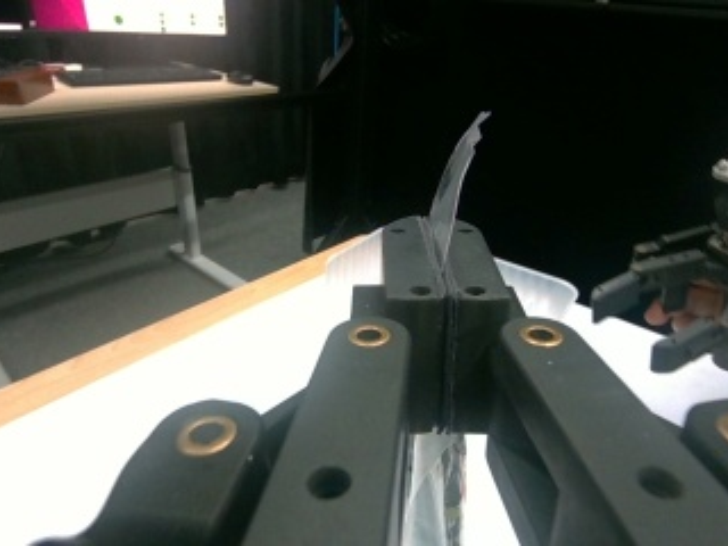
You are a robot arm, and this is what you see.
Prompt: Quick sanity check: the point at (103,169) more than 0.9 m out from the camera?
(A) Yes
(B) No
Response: A

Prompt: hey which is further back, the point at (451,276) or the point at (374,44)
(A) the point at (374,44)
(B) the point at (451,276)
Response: A

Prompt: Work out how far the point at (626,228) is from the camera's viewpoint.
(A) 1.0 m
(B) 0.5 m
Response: A

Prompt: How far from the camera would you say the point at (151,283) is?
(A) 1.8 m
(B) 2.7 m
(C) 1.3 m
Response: A

